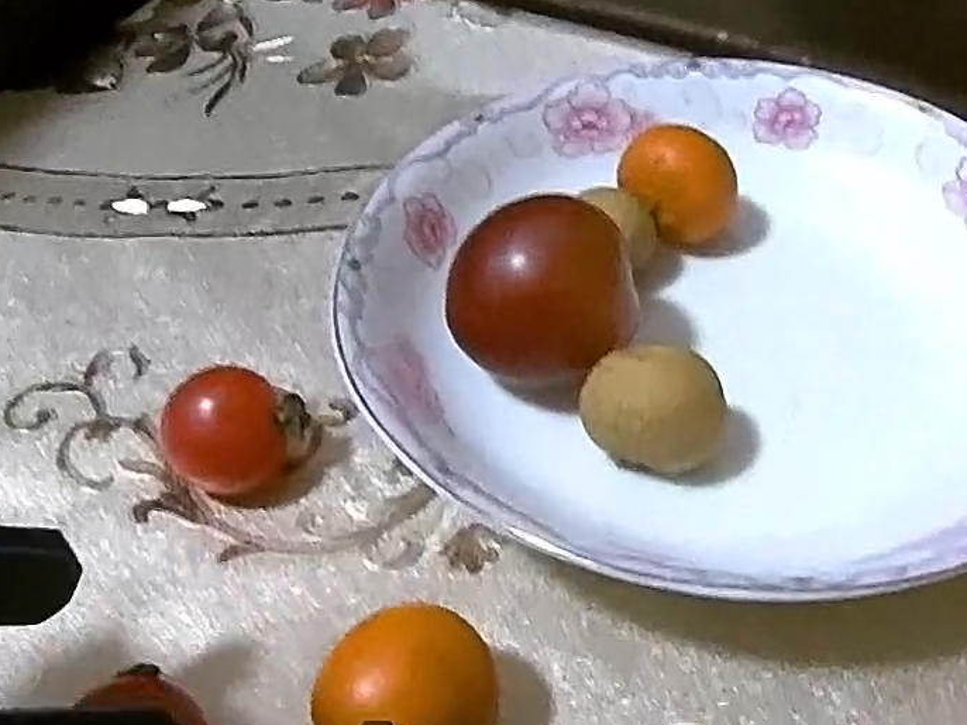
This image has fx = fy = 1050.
Prompt: For someone behind the camera facing the same way, is the small orange fruit located at (x=678, y=174) on their left-hand side?
Response: no

Prompt: The white floral plate located at (x=914, y=326) would vanish from the frame earliest under a pan in which direction, right or left?
Response: left

Prompt: If the white floral plate located at (x=914, y=326) were pushed directly away from the centre of the photo, which way would it move in the image, left or right?
Response: right

